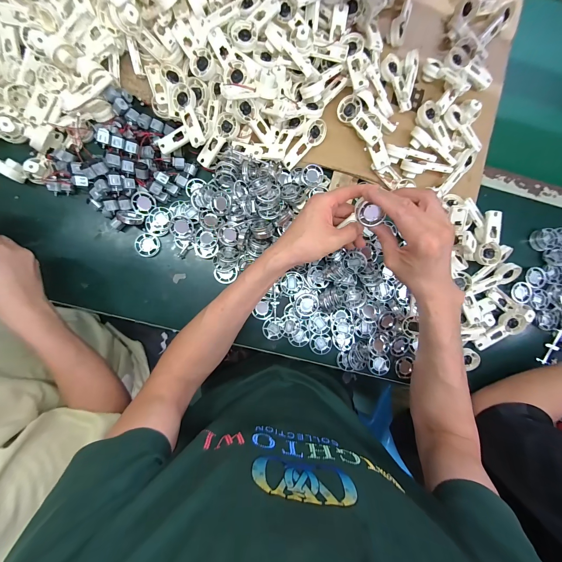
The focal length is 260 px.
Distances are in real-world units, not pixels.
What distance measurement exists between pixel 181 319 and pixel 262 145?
1.072ft

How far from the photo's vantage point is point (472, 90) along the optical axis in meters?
0.497

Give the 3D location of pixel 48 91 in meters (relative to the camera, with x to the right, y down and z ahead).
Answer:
(-0.372, -0.303, 0.415)

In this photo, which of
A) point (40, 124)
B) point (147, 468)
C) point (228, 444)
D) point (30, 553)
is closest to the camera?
point (30, 553)

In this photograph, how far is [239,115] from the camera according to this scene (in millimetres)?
407

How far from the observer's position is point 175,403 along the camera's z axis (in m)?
0.339

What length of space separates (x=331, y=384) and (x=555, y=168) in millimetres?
1005

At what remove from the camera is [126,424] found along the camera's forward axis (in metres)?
0.310

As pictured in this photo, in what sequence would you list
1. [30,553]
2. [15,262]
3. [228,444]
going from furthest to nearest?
[15,262] > [228,444] > [30,553]

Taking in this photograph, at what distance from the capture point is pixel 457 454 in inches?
14.34

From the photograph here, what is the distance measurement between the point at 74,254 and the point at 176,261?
0.176 m

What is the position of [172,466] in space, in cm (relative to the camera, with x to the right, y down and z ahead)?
(-10.7, 18.4, 25.7)

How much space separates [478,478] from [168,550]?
38.0 cm

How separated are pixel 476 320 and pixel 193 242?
51.0cm

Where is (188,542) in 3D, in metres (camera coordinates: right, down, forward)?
(-0.069, 0.197, 0.195)

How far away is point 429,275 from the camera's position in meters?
0.323

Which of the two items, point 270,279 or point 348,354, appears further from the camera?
point 348,354

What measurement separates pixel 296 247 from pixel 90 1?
52.1cm

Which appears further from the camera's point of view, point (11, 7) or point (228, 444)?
point (11, 7)

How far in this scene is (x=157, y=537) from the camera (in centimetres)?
19.7

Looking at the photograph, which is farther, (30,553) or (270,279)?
(270,279)

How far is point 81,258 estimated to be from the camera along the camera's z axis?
1.503 ft

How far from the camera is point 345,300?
0.462m
